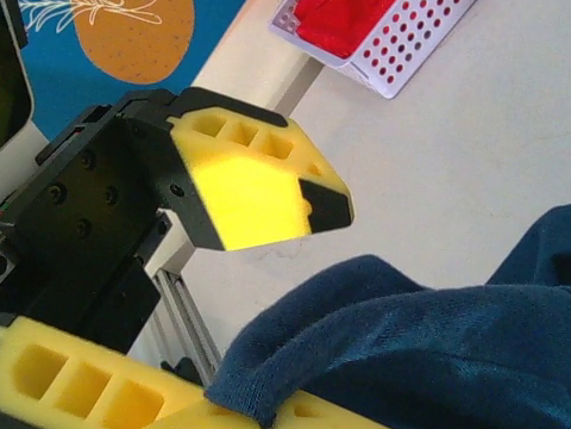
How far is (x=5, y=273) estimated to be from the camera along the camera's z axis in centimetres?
13.4

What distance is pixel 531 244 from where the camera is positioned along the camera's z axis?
1.049 ft

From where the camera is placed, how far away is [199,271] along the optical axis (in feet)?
2.25

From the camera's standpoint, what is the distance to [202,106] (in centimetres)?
16.2

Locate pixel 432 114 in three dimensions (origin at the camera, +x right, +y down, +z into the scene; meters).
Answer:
(0.150, -0.101, 0.492)

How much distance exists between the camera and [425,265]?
41.4 centimetres

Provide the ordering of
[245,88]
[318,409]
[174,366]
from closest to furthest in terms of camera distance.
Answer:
[318,409]
[174,366]
[245,88]

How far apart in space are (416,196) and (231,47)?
14.78 inches

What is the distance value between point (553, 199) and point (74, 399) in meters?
0.37

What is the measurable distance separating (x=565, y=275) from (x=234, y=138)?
9.17 inches

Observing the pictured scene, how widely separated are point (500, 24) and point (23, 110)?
48.1cm

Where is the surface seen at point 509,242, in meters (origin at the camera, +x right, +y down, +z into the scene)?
(0.174, 0.022, 0.370)

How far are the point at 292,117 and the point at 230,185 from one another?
54.1cm

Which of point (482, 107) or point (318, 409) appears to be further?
point (482, 107)

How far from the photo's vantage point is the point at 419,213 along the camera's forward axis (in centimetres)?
44.5

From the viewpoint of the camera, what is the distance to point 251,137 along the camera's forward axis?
0.16m

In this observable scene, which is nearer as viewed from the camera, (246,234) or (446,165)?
(246,234)

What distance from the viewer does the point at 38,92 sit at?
59.2cm

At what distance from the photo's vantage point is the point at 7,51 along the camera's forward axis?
0.387ft

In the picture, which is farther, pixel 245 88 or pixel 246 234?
pixel 245 88

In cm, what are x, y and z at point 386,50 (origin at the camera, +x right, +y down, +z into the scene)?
(10.5, -17.1, 50.5)

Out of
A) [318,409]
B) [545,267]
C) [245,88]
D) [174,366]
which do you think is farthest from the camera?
[245,88]

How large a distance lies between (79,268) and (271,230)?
6.7 centimetres
